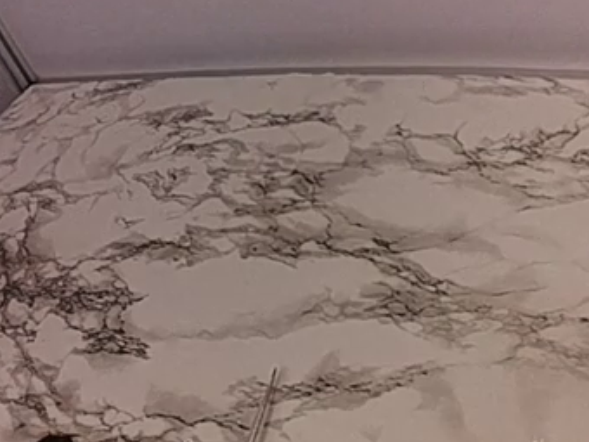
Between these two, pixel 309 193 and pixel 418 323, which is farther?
pixel 309 193

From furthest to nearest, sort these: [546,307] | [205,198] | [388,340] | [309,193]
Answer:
[205,198], [309,193], [388,340], [546,307]

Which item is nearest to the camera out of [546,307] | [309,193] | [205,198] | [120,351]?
[546,307]

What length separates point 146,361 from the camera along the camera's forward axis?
397mm

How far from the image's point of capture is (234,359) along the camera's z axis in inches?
14.68

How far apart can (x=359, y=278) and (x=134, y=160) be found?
0.991 ft

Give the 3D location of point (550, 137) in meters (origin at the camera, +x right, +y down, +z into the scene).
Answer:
(0.186, -0.059, 0.406)

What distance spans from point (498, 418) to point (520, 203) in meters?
0.152

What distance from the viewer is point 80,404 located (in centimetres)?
38.9

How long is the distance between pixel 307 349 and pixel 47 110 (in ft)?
1.889

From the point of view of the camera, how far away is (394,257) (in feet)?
1.264

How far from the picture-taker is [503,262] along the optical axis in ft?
1.149

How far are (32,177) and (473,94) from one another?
0.486 m

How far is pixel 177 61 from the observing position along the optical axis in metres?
0.719

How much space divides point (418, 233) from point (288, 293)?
0.313 ft

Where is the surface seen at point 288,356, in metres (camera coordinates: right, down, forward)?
(-0.004, 0.083, 0.361)

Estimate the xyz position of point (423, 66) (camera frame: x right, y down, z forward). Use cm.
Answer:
(12.3, -14.7, 54.9)

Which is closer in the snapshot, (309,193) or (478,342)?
(478,342)

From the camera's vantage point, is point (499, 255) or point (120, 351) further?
point (120, 351)

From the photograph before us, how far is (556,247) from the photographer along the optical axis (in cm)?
34.3

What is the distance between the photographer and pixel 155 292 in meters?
0.442

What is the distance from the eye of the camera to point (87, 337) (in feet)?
1.421

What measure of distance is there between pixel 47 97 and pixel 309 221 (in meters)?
0.542
